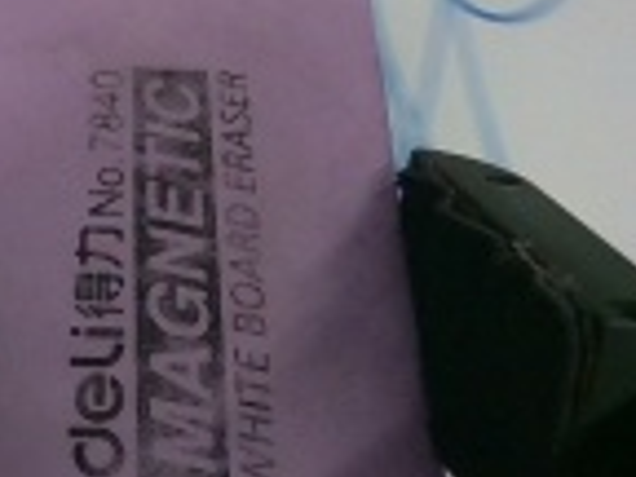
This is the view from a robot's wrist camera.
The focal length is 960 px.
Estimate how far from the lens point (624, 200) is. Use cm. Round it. 15 cm
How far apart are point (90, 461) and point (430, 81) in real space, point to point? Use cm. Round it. 9 cm
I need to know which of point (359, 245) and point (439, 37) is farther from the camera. point (439, 37)
